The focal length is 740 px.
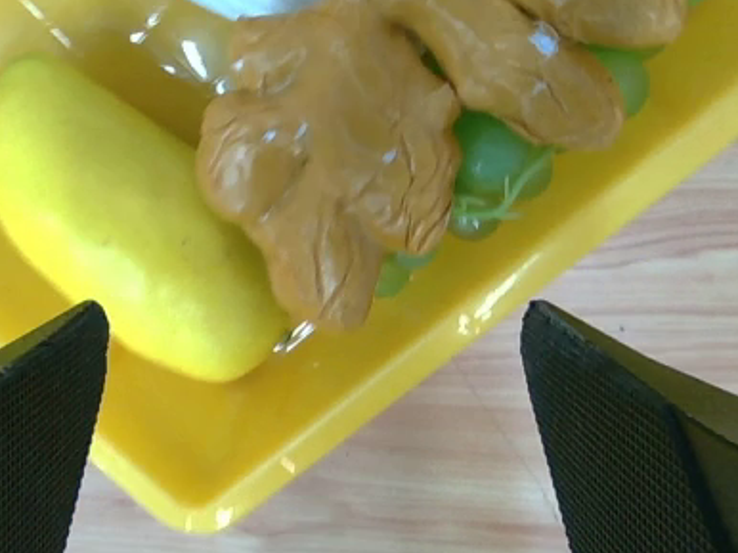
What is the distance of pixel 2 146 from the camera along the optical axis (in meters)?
0.21

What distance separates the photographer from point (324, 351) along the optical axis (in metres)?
0.24

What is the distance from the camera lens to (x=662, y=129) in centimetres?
18.4

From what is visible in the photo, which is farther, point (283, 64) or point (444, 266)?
point (444, 266)

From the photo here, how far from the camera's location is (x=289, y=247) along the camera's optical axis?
0.647ft

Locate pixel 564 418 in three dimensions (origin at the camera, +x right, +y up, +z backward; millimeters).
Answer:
(32, -23, -127)

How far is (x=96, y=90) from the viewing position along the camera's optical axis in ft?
0.72

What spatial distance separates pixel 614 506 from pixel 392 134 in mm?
100

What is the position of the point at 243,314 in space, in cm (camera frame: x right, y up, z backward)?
(-3.8, -1.1, -22.3)

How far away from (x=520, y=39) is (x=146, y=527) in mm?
265

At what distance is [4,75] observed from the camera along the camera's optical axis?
0.21m

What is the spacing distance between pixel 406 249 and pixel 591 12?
0.07 m

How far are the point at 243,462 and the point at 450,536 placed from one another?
0.12 m

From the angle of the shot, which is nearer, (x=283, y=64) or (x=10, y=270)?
(x=283, y=64)

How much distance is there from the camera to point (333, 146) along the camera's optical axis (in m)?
0.18

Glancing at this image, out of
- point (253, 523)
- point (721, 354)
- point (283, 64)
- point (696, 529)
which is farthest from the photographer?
point (253, 523)

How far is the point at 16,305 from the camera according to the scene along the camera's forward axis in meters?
0.23

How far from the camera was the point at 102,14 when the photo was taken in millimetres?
236

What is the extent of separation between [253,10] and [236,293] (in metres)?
0.08

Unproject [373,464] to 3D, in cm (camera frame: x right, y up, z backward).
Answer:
(0.2, -7.4, -30.3)

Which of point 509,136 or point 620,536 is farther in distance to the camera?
point 509,136

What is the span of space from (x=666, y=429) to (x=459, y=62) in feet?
0.35

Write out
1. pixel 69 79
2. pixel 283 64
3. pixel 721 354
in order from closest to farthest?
pixel 283 64, pixel 69 79, pixel 721 354
